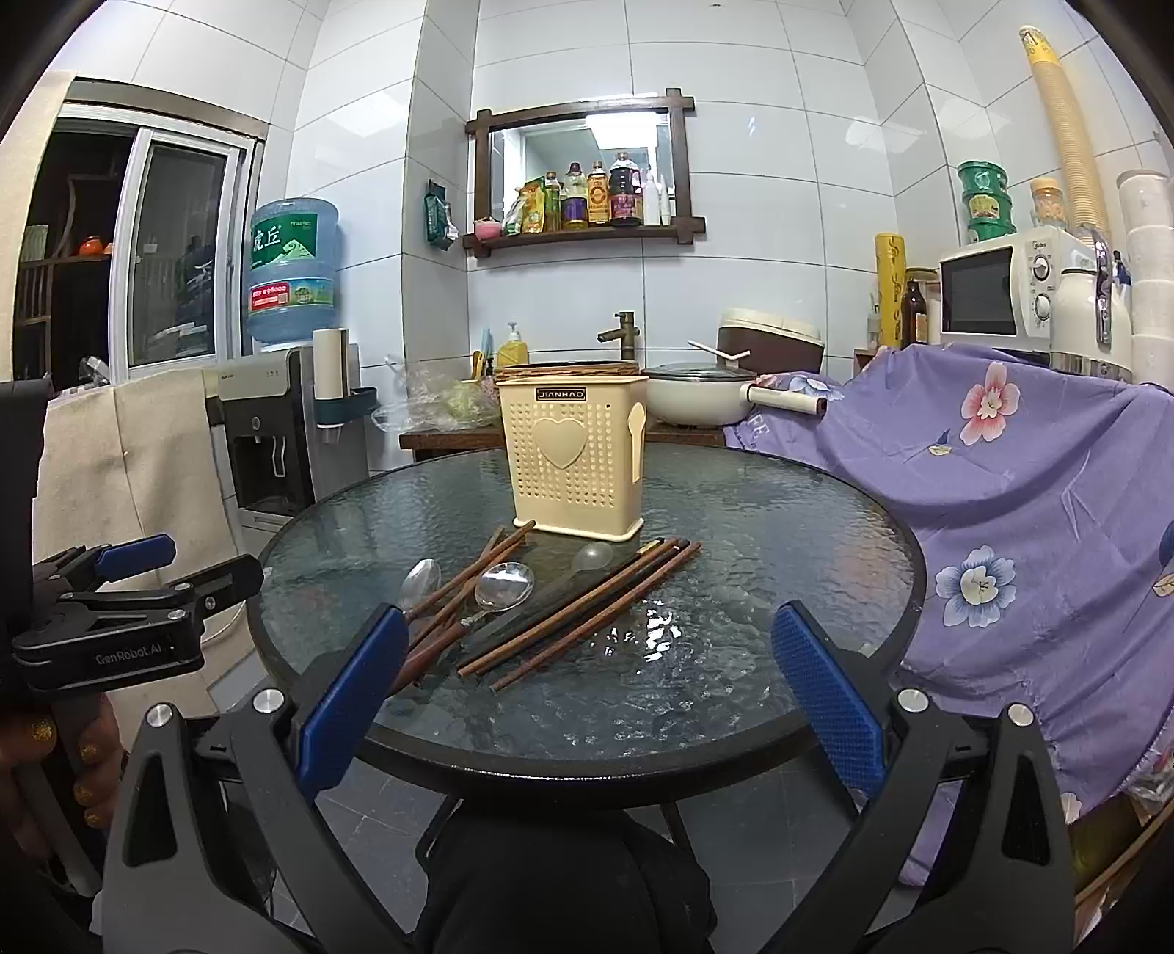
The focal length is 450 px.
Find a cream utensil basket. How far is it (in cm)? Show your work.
Position in the image: (572, 428)
Edges: (571, 534), (573, 375)
Apparent span = √((573 - 571)² + (534 - 375)²) = 159 px
True span ≈ 16.0 cm
Depth = focal length × true span / apparent span = 450 × 16.0 / 159 = 45.3 cm
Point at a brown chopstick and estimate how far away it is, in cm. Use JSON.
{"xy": [629, 571], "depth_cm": 36.5}
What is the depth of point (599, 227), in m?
1.212
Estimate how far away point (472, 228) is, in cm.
135.5
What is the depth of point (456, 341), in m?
1.373
